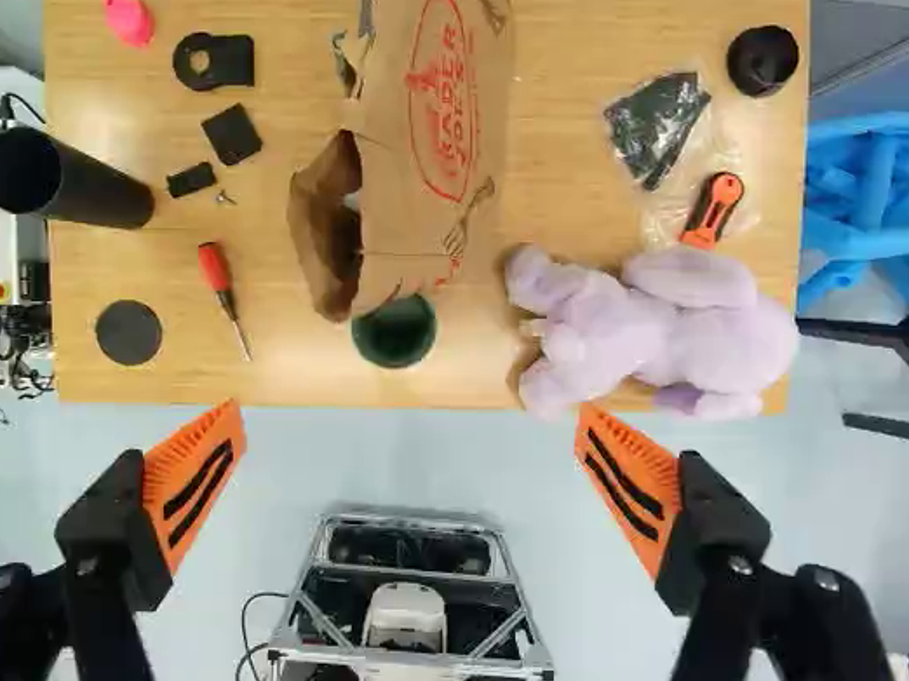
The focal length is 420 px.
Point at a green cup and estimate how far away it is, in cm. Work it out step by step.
Pixel: (396, 333)
Opposite edges: (360, 353), (434, 314)
Span in pixels = √((434 - 360)² + (353 - 314)²) = 84 px
Physical span ≈ 8.6 cm
Depth = focal length · physical span / span in pixels = 420 · 8.6 / 84 = 43.0 cm
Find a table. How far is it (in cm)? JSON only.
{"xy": [568, 7], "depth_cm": 54.9}
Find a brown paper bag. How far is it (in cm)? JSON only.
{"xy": [437, 112], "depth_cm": 38.8}
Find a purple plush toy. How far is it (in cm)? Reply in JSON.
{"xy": [655, 330], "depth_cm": 44.8}
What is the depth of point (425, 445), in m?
1.30
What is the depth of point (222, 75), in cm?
55.1
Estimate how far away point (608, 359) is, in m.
0.45
